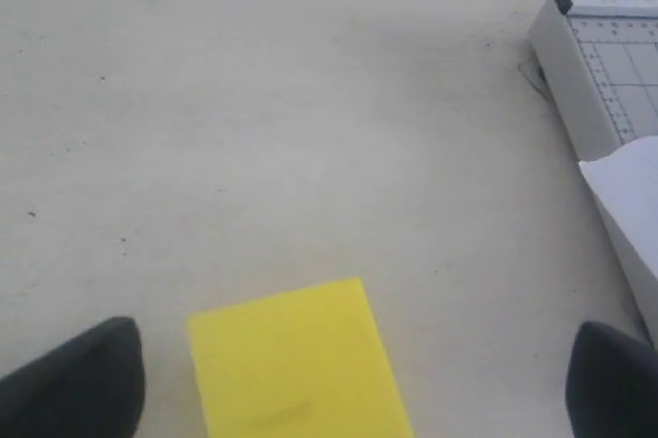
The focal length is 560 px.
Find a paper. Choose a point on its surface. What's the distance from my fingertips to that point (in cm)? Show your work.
Where the fingertips would meet: pixel (363, 365), depth ≈ 12.1 cm
Paper: pixel (304, 408), depth ≈ 17.8 cm
Ahead = object depth - fingertip depth = 17.8 - 12.1 = 5.7 cm
Right of the fingertips ≈ -1.9 cm
Down from the fingertips ≈ 2.7 cm
Total distance = √(ahead² + right² + down²) = √(5.7² + (-1.9)² + 2.7²) = 6.6 cm
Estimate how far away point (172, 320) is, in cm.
24.3
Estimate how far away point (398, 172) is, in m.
0.300
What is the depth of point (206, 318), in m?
0.185
